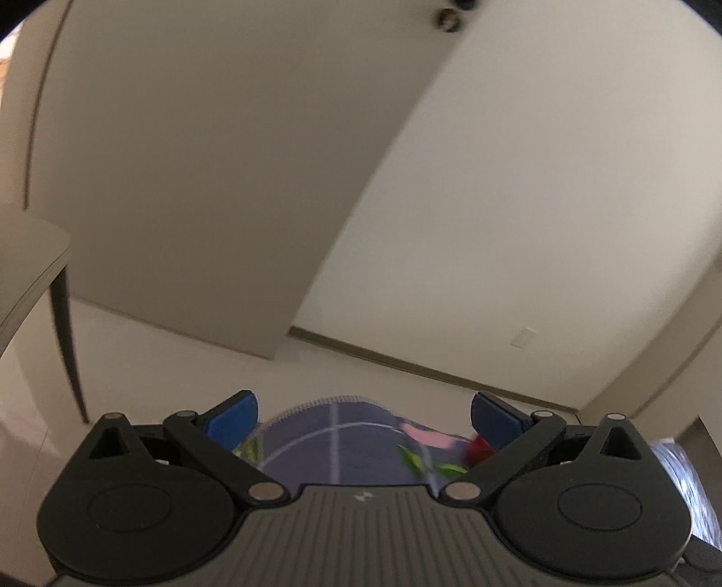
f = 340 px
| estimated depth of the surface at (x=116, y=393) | 0.606m |
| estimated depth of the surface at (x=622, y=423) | 0.077m |
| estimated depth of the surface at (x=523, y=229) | 0.928m |
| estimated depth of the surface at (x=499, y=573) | 0.038m |
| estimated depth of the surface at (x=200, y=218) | 0.614m |
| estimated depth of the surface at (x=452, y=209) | 0.872m |
